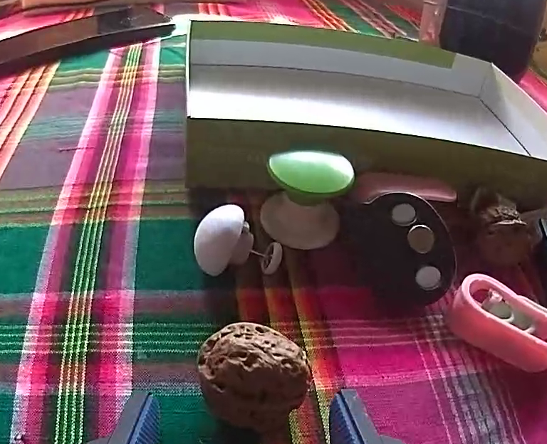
Along the camera's viewing axis, the brown walnut at (254,384) is 10.5 cm out.
The distance from the small heater at (491,1) to the green knob at (310,176) is 31.4 cm.
Weighing the small heater at (491,1) against the green knob at (310,176) for camera distance, the nearer is the green knob.
The white knob at (217,238) is at a depth of 14.7 cm.
The distance from the camera to the black phone at (78,38) is 30.3 cm.
From the lens, the pink clip at (503,321) is about 14.1 cm away.
From where the picture was taken, point (161,373) is about 12.8 cm away.
